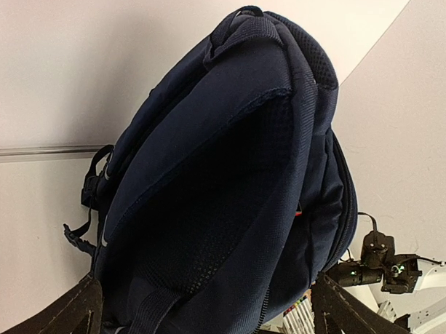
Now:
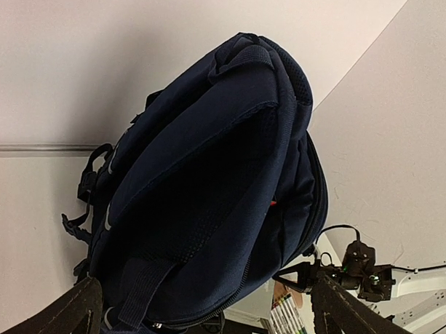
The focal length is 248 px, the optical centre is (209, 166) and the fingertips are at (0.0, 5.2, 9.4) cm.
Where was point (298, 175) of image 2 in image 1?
[325, 182]
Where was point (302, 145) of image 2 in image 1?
[328, 146]
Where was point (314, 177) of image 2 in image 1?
[342, 181]
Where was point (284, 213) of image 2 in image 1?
[310, 226]
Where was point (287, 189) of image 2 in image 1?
[312, 197]
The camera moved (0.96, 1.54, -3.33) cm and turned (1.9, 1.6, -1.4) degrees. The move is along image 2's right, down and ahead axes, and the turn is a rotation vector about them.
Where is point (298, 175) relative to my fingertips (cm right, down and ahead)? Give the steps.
Same point in image 1: (325, 182)
Lens distortion: too large to triangulate
Depth ~ 26.6 cm
Right of the camera ~ 10.0 cm
Down from the camera ~ 1.0 cm
From the fingertips = (right, down, depth) - fingertips = (10.0, 1.0, 26.6) - (0.0, 5.2, 9.4) = (10.0, -4.2, 17.2) cm
Between the fingers? no
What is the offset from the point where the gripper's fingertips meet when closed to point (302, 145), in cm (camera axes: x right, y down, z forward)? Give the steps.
Same point in image 1: (328, 146)
Lens distortion: too large to triangulate
Depth ~ 27.7 cm
Right of the camera ~ 10.9 cm
Down from the camera ~ -2.4 cm
From the fingertips = (right, down, depth) - fingertips = (10.9, -2.4, 27.7) - (0.0, 5.2, 9.4) = (10.9, -7.6, 18.3) cm
Between the fingers? no
